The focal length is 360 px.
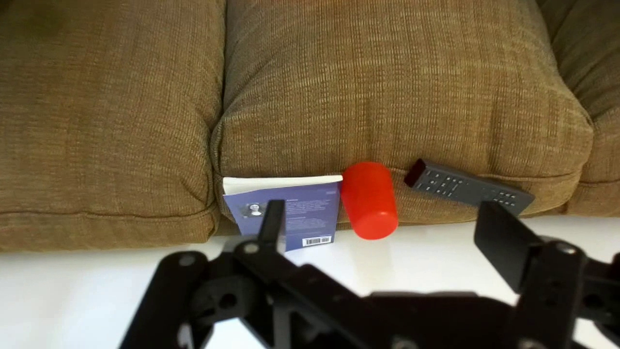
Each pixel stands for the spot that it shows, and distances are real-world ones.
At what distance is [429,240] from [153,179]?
473 millimetres

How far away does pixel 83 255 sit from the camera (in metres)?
0.604

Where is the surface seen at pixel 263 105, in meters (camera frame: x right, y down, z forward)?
(-0.064, -0.092, 0.465)

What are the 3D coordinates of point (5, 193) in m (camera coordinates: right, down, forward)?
(-0.387, 0.022, 0.448)

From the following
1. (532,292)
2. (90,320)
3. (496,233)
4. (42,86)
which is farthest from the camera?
(90,320)

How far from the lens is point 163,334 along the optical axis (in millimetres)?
80

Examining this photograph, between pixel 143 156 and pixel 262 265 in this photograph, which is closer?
pixel 262 265

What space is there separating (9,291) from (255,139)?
491 millimetres

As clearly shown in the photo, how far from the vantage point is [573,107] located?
0.481m

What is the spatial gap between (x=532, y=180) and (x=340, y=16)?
1.166 feet

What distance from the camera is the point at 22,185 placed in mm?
448

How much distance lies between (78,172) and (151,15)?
23.9 centimetres

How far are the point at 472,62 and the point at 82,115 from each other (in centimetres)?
50.5

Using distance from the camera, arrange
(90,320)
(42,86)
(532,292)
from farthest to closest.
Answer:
(90,320), (42,86), (532,292)

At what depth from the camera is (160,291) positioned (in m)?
0.094

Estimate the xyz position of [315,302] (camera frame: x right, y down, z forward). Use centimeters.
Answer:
(0.1, 3.0, 8.3)

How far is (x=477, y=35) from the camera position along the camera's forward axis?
0.485m

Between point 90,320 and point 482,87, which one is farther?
point 90,320

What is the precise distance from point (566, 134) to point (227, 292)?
0.528 m

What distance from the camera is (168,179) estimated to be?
1.522ft

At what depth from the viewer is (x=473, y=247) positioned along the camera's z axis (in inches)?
25.26

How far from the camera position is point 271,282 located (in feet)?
0.311

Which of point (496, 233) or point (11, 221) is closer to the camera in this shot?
point (496, 233)
